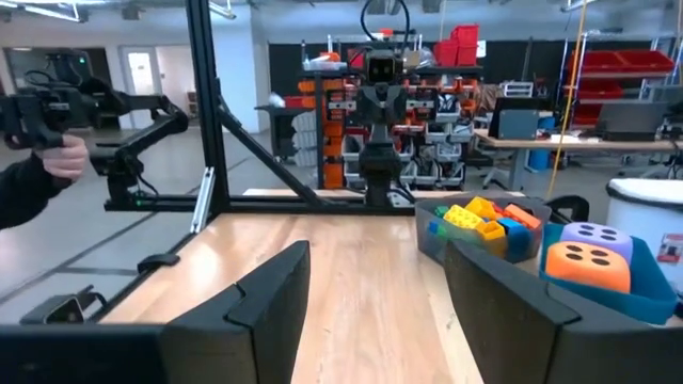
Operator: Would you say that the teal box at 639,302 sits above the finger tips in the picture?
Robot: no
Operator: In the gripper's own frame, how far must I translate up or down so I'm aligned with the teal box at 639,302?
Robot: down 17.3 cm
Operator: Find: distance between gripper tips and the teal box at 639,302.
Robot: 39.5 cm
